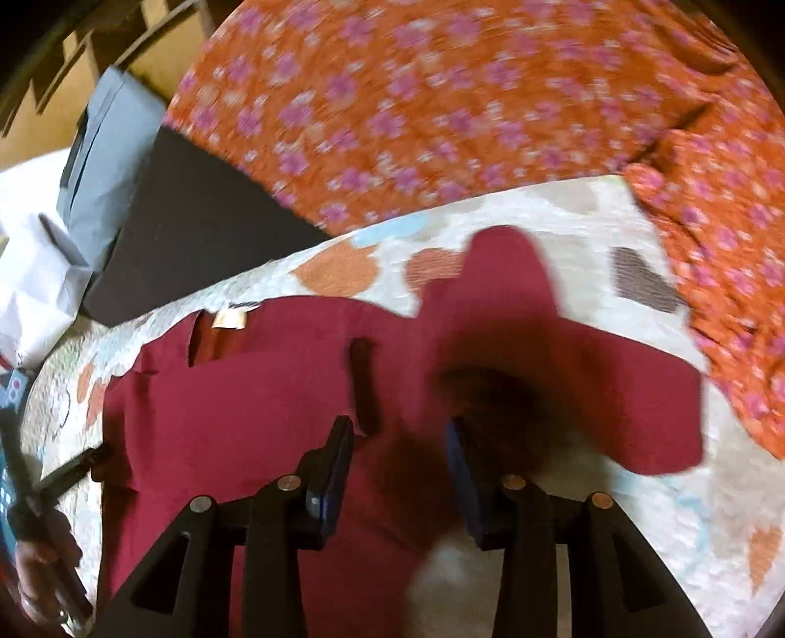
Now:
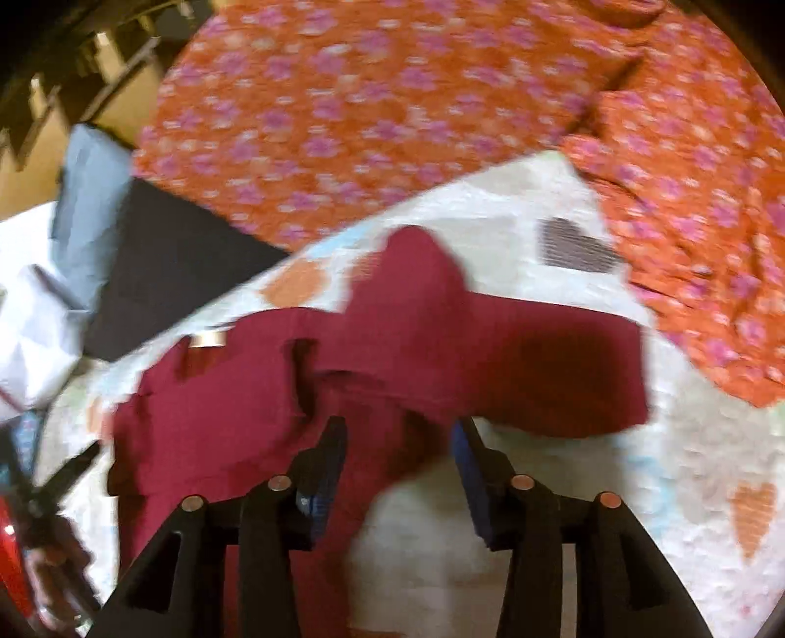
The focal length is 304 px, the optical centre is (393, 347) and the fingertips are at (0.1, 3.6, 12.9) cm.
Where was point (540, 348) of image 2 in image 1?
[616, 380]
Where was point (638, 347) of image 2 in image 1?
[697, 392]
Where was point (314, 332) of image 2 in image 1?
[372, 331]
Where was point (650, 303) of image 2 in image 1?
[707, 350]
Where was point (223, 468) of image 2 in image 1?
[246, 470]
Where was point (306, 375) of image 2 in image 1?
[367, 379]
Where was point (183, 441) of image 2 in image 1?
[194, 435]
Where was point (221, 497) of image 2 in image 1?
[230, 497]
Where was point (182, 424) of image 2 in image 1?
[193, 415]
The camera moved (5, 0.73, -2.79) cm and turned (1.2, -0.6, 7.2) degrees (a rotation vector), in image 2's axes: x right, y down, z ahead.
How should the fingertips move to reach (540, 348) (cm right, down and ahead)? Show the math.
Same point in image 1: (616, 380)
Lens distortion: too large to triangulate
Depth by eye ~ 16.6 cm
Right of the camera ~ 8.8 cm
Down from the camera ~ 0.1 cm
Offset = (right, down, depth) - fingertips = (8.8, 0.1, 16.6) - (0.1, 3.6, 12.9) = (8.7, -3.5, 3.7) cm
Between the fingers? no
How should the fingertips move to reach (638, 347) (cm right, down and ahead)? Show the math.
Same point in image 1: (697, 392)
Lens distortion: too large to triangulate
Depth by eye ~ 15.2 cm
Right of the camera ~ 16.2 cm
Down from the camera ~ 0.0 cm
Offset = (right, down, depth) - fingertips = (16.2, 0.0, 15.2) - (0.1, 3.6, 12.9) = (16.1, -3.6, 2.3) cm
Between the fingers? no
